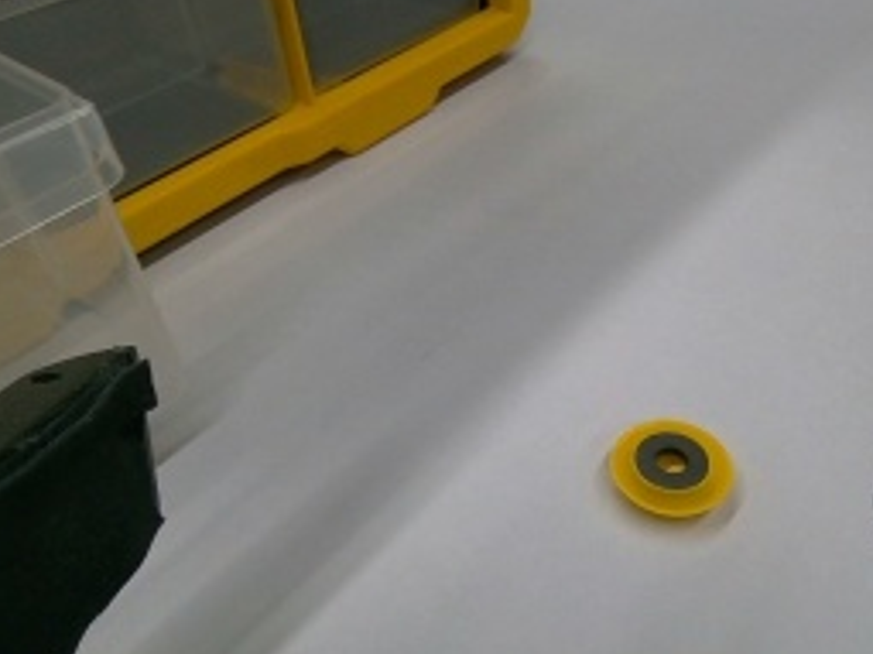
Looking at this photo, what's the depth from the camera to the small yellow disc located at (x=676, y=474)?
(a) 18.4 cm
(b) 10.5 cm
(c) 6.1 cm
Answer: a
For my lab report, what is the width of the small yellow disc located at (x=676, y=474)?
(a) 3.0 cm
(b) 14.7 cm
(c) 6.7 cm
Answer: a
